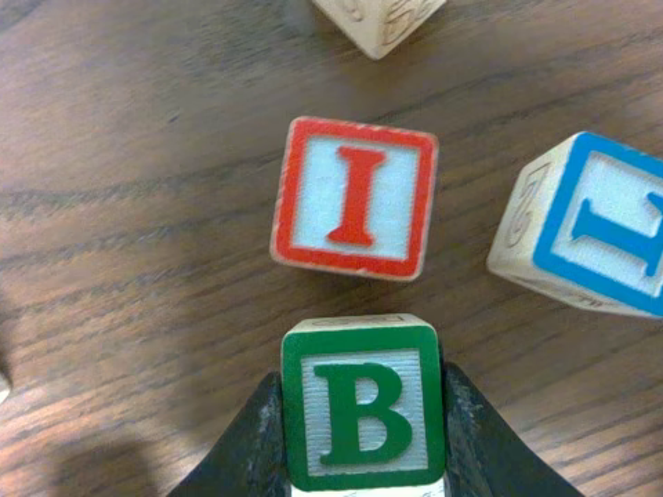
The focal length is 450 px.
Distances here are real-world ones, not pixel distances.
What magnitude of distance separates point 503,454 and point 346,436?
0.032 m

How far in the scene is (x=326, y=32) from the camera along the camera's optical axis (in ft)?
0.403

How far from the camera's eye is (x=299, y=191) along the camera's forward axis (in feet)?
0.292

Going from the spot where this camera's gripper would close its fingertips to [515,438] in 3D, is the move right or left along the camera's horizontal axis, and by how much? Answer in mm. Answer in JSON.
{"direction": "right", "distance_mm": 23}

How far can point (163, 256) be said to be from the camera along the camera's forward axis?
0.120 metres

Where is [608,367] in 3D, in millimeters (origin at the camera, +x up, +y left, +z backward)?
(-31, -72, -113)

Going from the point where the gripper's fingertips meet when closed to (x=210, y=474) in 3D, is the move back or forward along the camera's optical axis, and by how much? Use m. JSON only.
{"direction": "back", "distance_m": 0.035}

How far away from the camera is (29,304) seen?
12.0 cm

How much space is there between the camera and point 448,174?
0.118m

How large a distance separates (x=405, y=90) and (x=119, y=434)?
0.117 meters

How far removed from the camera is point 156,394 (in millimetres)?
117

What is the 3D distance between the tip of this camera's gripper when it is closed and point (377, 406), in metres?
0.014

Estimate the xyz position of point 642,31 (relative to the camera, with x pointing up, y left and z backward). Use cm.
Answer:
(6.0, -8.6, -11.9)

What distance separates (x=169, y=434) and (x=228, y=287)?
4.0cm

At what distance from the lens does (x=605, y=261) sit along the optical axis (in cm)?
8.5

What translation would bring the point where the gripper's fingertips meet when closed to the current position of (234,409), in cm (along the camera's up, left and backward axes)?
(-0.7, 2.9, -2.1)

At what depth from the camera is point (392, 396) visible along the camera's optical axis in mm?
83

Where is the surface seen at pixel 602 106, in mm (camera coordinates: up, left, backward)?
(39, -74, -118)

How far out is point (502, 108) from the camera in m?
0.119

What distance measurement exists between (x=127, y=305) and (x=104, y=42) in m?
0.073

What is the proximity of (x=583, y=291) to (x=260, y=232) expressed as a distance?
77mm

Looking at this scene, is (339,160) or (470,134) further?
(470,134)

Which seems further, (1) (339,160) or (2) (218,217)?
(2) (218,217)

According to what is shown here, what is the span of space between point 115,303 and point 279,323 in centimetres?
4.3

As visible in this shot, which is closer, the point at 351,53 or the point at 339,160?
the point at 339,160
